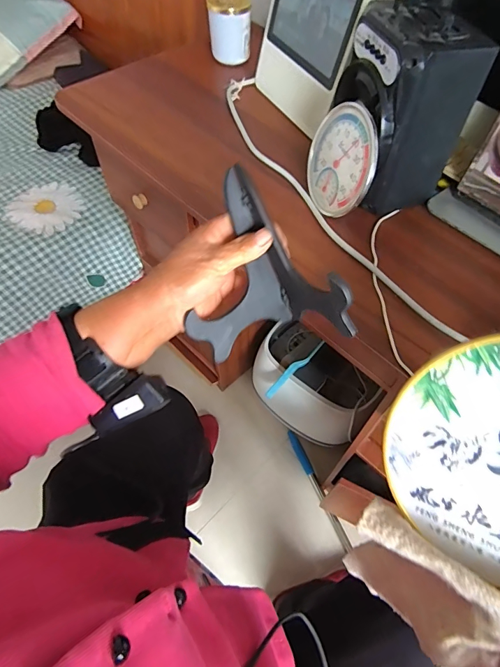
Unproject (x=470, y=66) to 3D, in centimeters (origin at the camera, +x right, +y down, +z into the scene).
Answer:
(22.1, -26.6, 39.8)

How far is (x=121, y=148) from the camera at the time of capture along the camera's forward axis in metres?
0.645

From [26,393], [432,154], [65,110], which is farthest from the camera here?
[65,110]

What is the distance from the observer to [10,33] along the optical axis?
3.690 feet

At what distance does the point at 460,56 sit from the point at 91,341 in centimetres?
43.7

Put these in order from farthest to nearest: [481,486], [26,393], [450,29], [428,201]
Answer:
[428,201], [450,29], [26,393], [481,486]

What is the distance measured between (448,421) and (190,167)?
547mm

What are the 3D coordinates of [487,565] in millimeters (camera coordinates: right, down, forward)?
(182, 179, 281)

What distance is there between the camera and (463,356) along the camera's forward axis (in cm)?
27.4

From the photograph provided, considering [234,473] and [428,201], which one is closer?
[428,201]

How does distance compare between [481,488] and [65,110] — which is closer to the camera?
[481,488]

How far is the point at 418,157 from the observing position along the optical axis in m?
0.466

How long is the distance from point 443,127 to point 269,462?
2.807ft

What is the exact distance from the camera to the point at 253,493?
1.002 m

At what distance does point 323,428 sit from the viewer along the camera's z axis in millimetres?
948

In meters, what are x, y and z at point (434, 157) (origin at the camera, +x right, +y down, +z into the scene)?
(0.222, -0.209, 0.472)

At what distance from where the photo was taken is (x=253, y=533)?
0.937 m

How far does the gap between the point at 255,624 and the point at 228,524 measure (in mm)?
591

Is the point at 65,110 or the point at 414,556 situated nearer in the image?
the point at 414,556

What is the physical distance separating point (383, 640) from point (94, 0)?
152.2 cm

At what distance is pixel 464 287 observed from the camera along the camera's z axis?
478 mm

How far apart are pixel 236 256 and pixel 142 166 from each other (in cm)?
40.6

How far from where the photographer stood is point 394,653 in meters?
0.430
